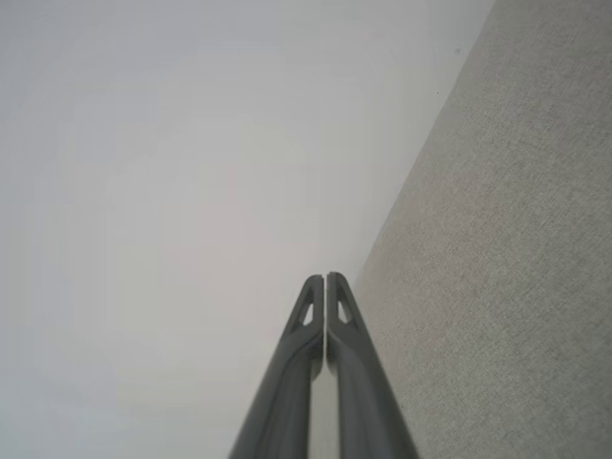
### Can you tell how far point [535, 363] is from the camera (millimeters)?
160 mm.

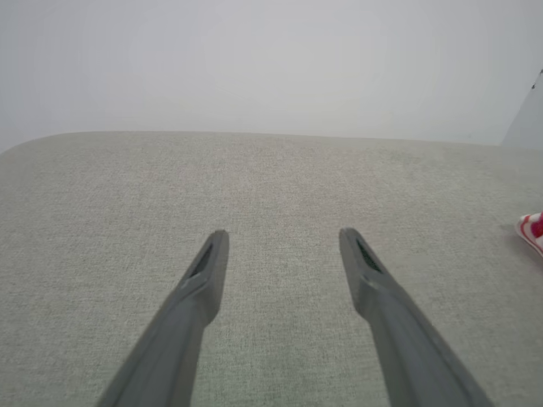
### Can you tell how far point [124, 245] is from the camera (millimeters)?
240 mm.

